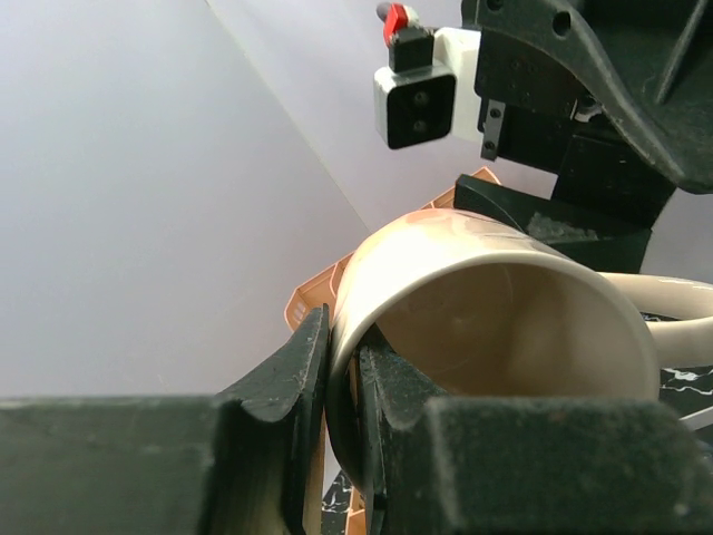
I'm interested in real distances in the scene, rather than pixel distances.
Prompt: The point at (38,333) to the point at (81,196), how far? A rough figure will do. Say it as you would aloud.
Response: nineteen centimetres

Prompt: please estimate depth for the point at (38,333)
A rough figure will do. Say it as you would aloud.
Response: fifty-three centimetres

Prompt: Is the point at (81,196) or the point at (409,225) the nearer one?
Response: the point at (409,225)

Prompt: Which one is farther, camera-wise: the point at (683,68) or the point at (253,204)?
Response: the point at (253,204)

